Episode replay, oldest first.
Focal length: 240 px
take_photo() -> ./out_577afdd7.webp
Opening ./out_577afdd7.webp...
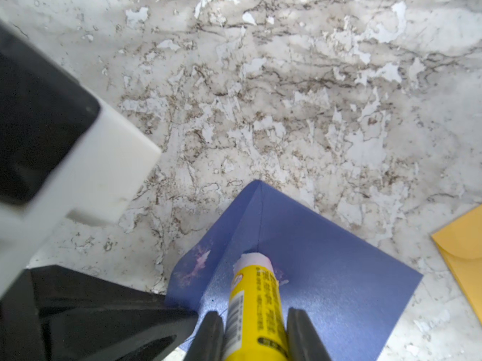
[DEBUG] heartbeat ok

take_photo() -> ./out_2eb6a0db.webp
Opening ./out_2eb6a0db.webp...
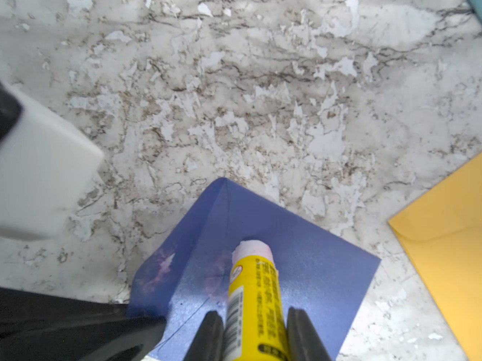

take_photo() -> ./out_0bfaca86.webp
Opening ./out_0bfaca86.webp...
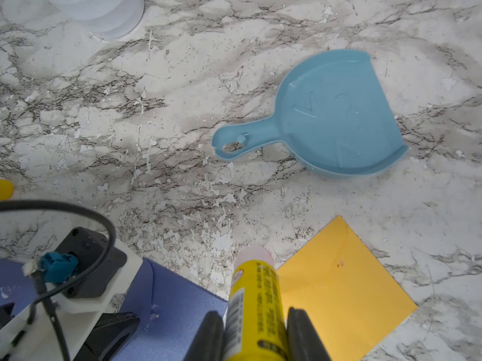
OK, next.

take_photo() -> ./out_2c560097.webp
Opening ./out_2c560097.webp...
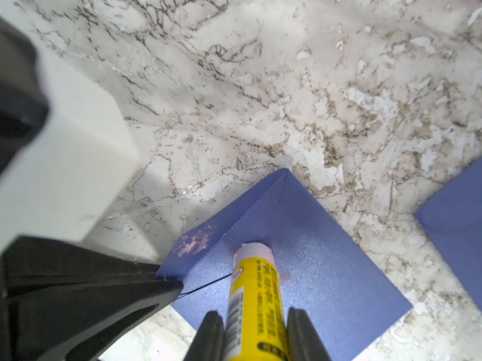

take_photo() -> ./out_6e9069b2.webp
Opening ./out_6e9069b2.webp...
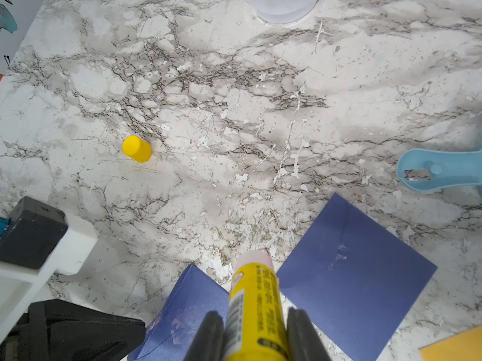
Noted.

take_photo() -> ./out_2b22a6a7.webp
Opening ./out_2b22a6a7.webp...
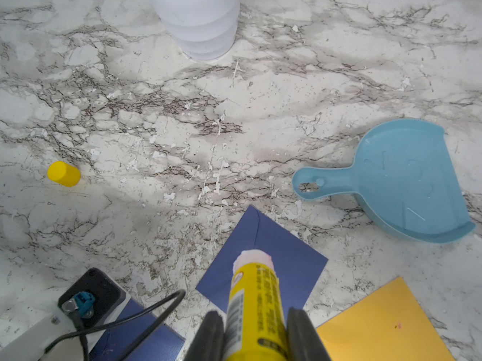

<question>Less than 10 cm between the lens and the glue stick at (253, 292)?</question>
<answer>Yep.</answer>
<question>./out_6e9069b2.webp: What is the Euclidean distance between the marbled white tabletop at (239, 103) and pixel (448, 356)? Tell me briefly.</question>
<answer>About 31.6 cm apart.</answer>
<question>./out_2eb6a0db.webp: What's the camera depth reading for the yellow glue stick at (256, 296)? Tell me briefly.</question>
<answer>Depth: 8.4 cm.</answer>
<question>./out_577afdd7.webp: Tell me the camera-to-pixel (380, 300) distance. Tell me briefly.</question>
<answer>13.7 cm.</answer>
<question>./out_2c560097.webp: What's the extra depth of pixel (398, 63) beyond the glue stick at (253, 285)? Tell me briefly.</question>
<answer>Depth difference is 4.3 cm.</answer>
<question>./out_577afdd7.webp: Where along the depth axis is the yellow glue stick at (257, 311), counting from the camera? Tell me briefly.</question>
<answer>8.0 cm or so.</answer>
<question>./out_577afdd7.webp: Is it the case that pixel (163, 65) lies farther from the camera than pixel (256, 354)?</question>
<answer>Yep.</answer>
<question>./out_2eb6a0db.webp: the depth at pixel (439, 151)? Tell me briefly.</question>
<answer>15.2 cm.</answer>
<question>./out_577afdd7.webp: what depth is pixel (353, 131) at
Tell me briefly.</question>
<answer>Somewhere near 14.7 cm.</answer>
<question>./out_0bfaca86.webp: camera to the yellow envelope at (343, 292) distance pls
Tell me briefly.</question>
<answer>The depth is 24.1 cm.</answer>
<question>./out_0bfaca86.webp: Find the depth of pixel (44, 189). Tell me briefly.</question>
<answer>The depth is 32.4 cm.</answer>
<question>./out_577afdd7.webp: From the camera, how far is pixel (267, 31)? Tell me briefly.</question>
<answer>Roughly 15.5 cm.</answer>
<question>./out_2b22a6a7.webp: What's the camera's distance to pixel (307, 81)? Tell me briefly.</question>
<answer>Around 35.7 cm.</answer>
